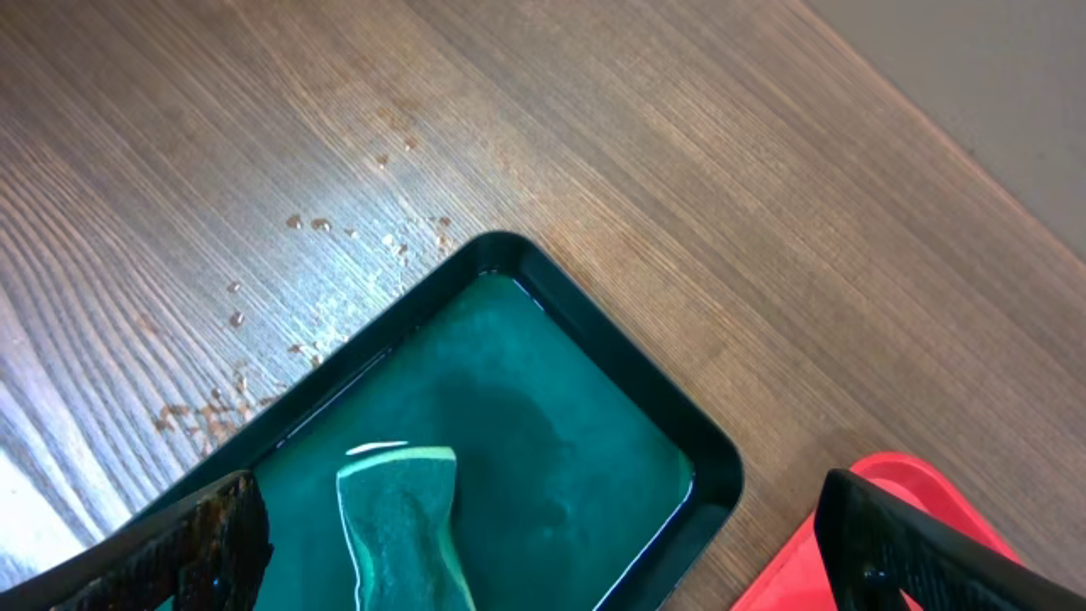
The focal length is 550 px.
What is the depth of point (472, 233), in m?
0.33
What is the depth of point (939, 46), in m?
0.39
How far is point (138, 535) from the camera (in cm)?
7.0
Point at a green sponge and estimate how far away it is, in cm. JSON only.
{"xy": [394, 486], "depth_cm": 25.5}
